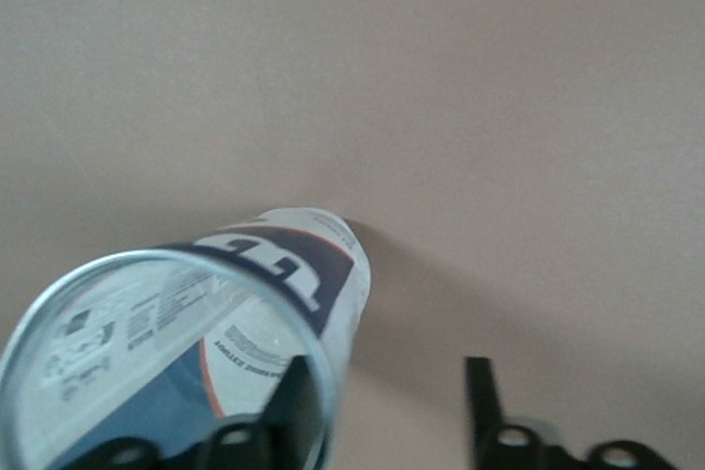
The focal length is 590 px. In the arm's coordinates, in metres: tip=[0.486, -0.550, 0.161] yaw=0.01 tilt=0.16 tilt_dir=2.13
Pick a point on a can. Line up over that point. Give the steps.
Can: at (154, 342)
Going straight down, the gripper lands at: (434, 315)
Gap right in the image ≈ -0.087 m
Gap up in the image ≈ 0.013 m (measured in the arm's xy plane; from this camera angle, the point appears below the landing spot)
Image right, in the arm's axes = (cos(yaw), sin(yaw)) = (cos(0.01), sin(0.01)) = (1.000, 0.010)
Image up, in the arm's axes = (-sin(yaw), cos(yaw)) = (-0.010, 1.000)
Move = gap right * image right + gap up * image up = -0.087 * (1.000, 0.010) + 0.013 * (-0.010, 1.000) = (-0.087, 0.012) m
New position = tip + move = (0.486, -0.550) + (-0.087, 0.012) = (0.399, -0.538) m
Distance to move = sqrt((-0.087)^2 + 0.012^2) = 0.088 m
Already lined up (within 0.02 m)? 0.088 >= 0.02, so no
